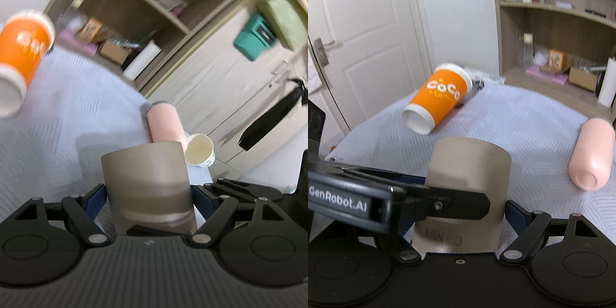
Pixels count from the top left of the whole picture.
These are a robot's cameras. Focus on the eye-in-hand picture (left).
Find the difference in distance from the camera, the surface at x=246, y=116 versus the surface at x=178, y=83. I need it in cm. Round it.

By about 18 centimeters.

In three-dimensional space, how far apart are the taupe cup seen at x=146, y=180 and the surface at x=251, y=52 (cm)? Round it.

It's about 68 centimeters.

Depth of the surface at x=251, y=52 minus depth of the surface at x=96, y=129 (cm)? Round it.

It's 28 centimeters farther away.

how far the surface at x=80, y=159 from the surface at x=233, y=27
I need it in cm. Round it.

About 65 centimeters.

